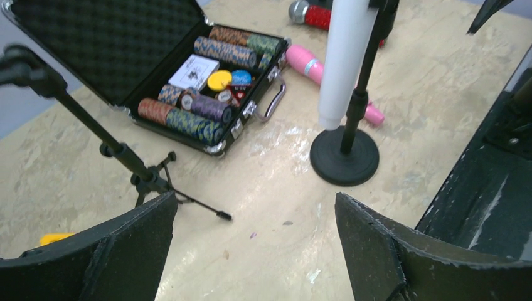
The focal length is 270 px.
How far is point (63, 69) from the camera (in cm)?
58.4
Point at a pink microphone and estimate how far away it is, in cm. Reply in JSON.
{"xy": [303, 62], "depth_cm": 51.7}
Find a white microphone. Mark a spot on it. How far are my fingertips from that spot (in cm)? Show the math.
Where the fingertips would meet: pixel (255, 197), depth ~ 14.8 cm
White microphone: pixel (353, 15), depth ~ 19.9 cm
Forward = object depth - fingertip depth = 19.9 - 14.8 = 5.1 cm
Right of the fingertips ~ 7.0 cm
Down from the fingertips ~ -12.6 cm
Straight-line distance = sqrt(forward**2 + right**2 + down**2) = sqrt(5.1**2 + 7.0**2 + (-12.6)**2) = 15.3 cm
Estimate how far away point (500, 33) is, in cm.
55.4
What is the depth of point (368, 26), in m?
0.207
